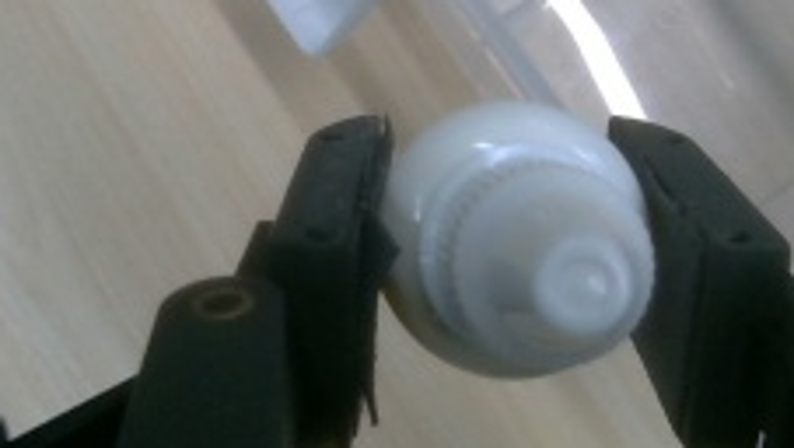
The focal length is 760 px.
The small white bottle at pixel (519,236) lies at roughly 7 cm from the camera.
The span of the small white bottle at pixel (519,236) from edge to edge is 3 cm.
